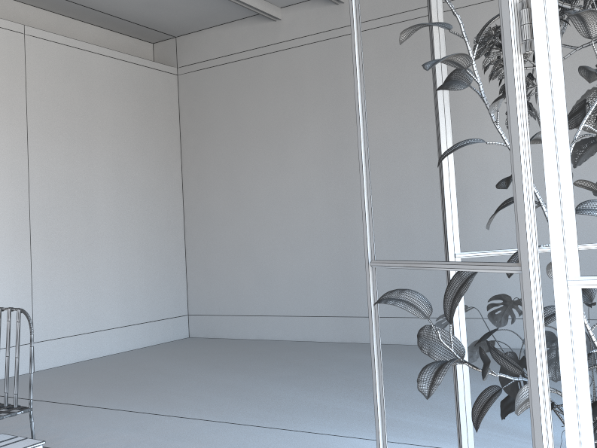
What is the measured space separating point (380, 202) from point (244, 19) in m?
3.22

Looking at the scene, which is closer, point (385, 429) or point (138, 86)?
point (385, 429)

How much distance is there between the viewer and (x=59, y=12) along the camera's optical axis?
8.40 metres

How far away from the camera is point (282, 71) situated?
865 centimetres

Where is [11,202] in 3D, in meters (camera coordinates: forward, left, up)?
(7.24, 3.10, 0.23)

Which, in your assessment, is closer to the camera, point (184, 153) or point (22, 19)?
point (22, 19)

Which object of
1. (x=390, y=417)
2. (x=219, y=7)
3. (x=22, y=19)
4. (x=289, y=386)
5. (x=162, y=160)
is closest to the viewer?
(x=390, y=417)

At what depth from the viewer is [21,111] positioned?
24.3ft

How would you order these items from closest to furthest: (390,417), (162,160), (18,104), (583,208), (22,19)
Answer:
1. (583,208)
2. (390,417)
3. (18,104)
4. (22,19)
5. (162,160)

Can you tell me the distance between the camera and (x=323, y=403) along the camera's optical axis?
5.18m

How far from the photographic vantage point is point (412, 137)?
7697mm

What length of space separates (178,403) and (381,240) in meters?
3.39

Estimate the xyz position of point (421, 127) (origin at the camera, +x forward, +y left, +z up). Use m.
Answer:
(7.64, -1.41, 1.11)

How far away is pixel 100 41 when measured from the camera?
9012 millimetres

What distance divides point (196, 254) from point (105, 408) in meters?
4.13

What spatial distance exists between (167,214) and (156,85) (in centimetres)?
181

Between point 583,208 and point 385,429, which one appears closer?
point 583,208

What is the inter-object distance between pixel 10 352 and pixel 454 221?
6076 millimetres

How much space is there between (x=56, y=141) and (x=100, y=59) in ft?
4.32

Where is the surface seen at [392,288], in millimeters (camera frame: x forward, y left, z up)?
(7849, -1103, -748)

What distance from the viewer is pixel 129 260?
8631 millimetres

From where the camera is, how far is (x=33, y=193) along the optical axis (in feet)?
24.5

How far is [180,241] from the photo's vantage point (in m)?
9.47
